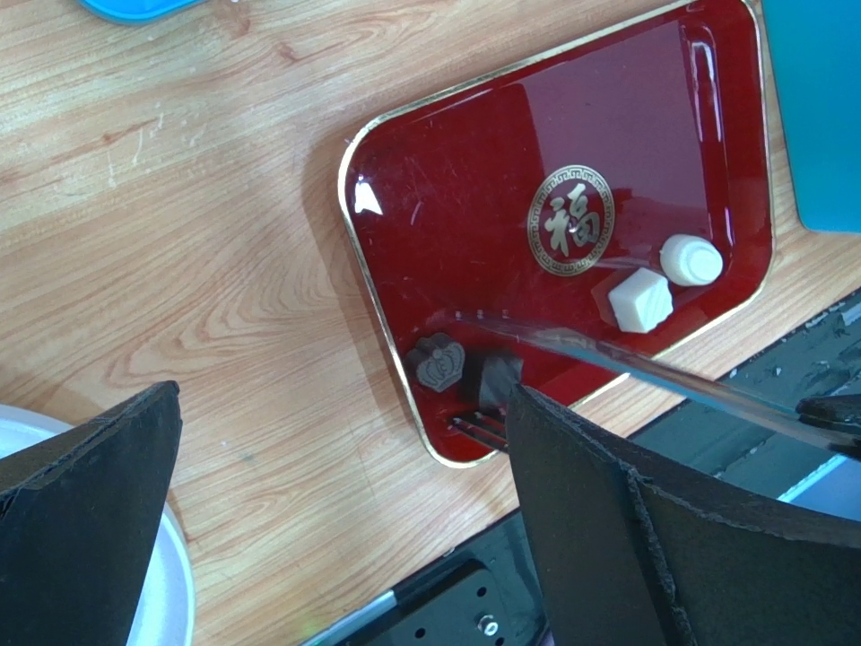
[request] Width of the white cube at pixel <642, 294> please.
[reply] 3.1 centimeters
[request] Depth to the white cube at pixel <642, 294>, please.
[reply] 29.9 centimeters
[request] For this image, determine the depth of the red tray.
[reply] 28.9 centimeters
